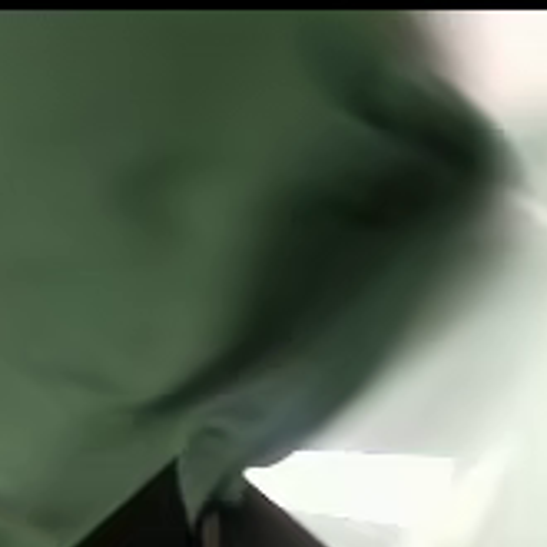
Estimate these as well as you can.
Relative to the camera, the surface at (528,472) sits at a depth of 7.5 inches.
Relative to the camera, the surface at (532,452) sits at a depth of 7.4 inches.
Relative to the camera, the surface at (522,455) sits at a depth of 7.5 inches.
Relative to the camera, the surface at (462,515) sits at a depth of 8.2 inches.
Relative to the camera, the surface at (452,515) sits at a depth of 8.3 inches.
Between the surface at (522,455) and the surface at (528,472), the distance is 0.2 inches.
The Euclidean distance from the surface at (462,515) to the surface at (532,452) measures 1.3 inches.
